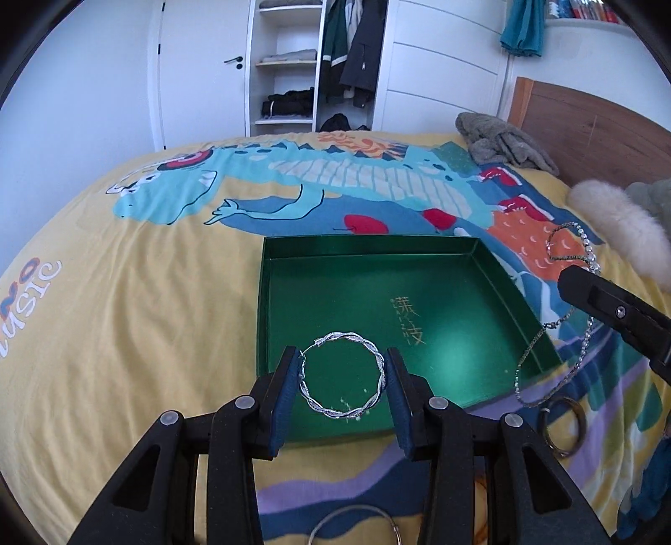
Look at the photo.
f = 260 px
Q1. How far away does the spot at pixel 388,105 sit from the point where this was shot?
(A) 59.1 centimeters
(B) 112.5 centimeters
A1. (B) 112.5 centimeters

Q2. what depth is the spot at pixel 511,284 at
(A) 27.9 centimeters
(B) 47.1 centimeters
(C) 79.5 centimeters
A2. (A) 27.9 centimeters

Q3. Tell me the distance from the viewpoint to the spot at pixel 172,109.
(A) 143.2 centimeters
(B) 210.8 centimeters
A3. (A) 143.2 centimeters

Q4. Please tell me the depth of the spot at pixel 522,286 as seen from the camera.
(A) 3.9 centimeters
(B) 15.2 centimeters
(C) 29.9 centimeters
(D) 7.7 centimeters
A4. (C) 29.9 centimeters

Q5. I'd like the distance from the camera to the spot at pixel 459,209.
(A) 10.7 centimeters
(B) 22.0 centimeters
(C) 45.3 centimeters
A5. (C) 45.3 centimeters

